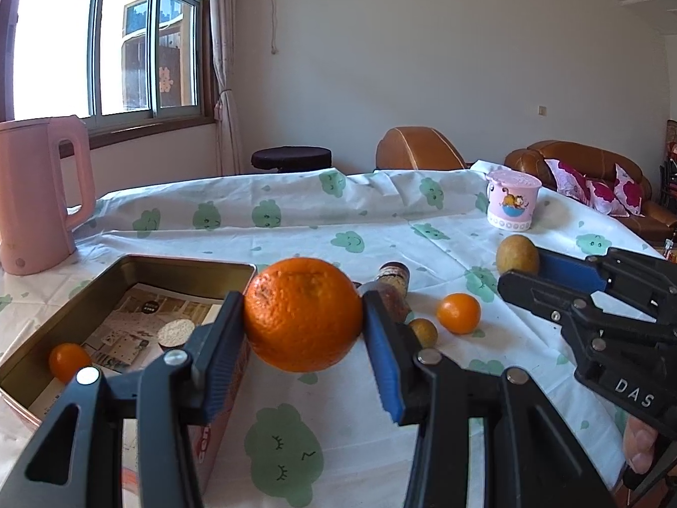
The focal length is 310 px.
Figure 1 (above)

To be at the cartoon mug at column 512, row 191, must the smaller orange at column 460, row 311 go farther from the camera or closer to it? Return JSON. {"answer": "farther"}
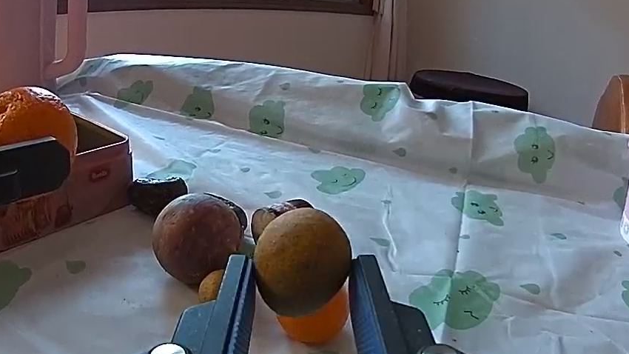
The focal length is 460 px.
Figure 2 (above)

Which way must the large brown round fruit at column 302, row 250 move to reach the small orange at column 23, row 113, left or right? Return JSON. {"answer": "left"}
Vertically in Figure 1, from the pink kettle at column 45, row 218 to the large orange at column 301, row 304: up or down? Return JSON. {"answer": "down"}
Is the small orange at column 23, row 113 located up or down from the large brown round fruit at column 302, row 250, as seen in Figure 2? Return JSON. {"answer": "up"}
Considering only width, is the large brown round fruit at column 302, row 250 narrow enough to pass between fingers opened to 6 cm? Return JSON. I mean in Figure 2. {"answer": true}
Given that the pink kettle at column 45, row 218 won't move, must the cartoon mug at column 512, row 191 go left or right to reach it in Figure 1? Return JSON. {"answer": "left"}
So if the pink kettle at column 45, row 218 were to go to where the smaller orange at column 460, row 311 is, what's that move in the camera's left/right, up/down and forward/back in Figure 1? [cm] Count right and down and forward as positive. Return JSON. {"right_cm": 49.5, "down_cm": 7.8, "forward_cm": -9.9}
